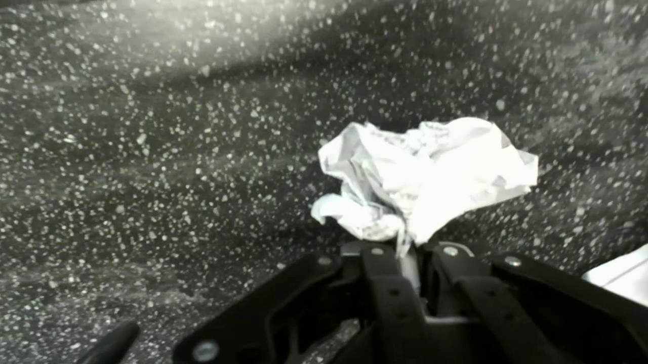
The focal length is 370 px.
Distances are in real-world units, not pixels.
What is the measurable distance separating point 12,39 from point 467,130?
0.609 ft

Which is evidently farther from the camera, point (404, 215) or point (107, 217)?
point (107, 217)

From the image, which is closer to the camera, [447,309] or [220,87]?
[447,309]

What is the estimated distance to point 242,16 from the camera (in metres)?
0.146

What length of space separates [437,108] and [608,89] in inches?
2.66

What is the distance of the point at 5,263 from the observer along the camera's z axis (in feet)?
0.646

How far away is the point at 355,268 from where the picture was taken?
123 mm

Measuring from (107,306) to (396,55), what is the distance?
199mm

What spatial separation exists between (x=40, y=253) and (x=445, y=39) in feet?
0.728

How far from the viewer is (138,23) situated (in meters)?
0.148

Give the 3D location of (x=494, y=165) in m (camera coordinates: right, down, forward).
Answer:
(0.060, -0.007, 0.131)

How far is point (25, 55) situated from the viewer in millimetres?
155

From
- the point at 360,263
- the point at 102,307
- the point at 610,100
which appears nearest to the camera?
the point at 360,263

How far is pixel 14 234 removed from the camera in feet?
0.623

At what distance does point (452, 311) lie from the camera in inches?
4.56

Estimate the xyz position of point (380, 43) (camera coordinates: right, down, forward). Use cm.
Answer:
(2.2, -5.6, 14.7)

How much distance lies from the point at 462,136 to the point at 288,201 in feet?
0.273

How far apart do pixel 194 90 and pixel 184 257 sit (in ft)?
0.281

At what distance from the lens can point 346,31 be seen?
146 mm

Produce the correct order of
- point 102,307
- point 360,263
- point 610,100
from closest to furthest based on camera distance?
point 360,263 < point 610,100 < point 102,307

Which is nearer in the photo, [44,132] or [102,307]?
[44,132]

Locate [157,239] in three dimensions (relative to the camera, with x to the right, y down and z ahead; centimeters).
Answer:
(-8.5, 2.8, 18.7)

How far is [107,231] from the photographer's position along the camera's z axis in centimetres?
18.7
